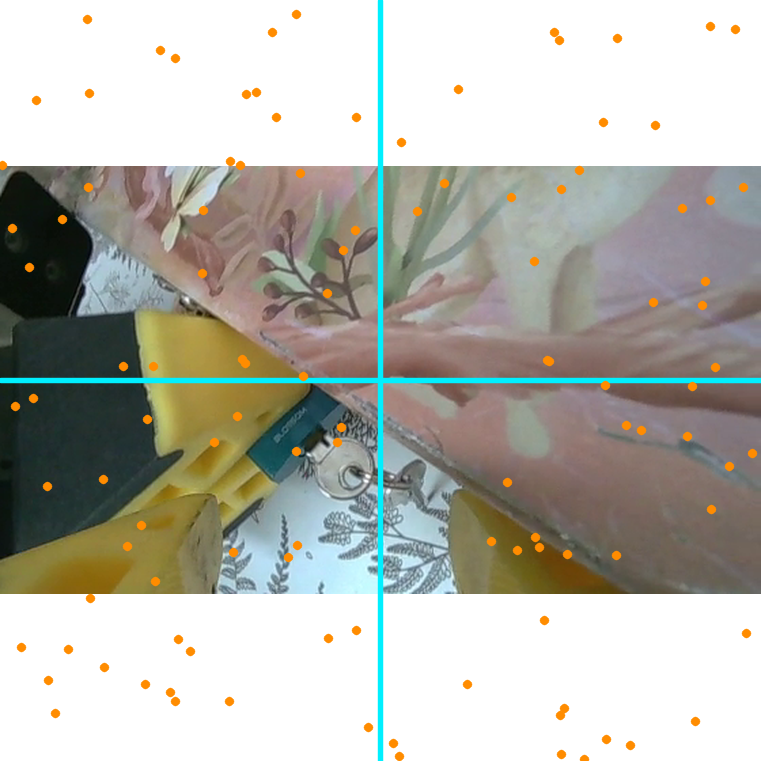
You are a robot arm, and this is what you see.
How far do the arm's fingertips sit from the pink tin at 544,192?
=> Distance is 64 millimeters.
